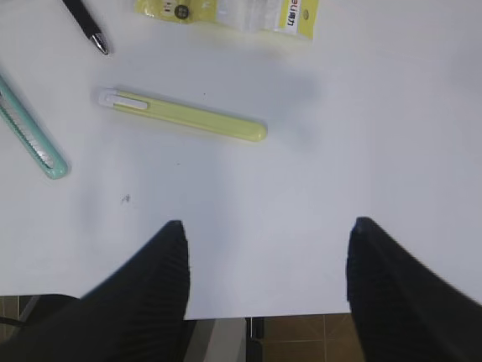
Query: How far ahead of the fingertips, along the gripper's axis, is the teal knife at 13,112 in mm? Roughly is fine. Write numbers in words.
Result: Two hundred four millimetres.
Query: Going 400 millimetres along the direction the fingers point: short of the yellow-green knife at 223,124 still?
Result: No.
Query: need to line the fingers up with the teal knife at 13,112, which way, left or right?
Result: Left.
Query: Would you say the yellow-green knife at 223,124 is left or right of the gripper?
Result: Left.
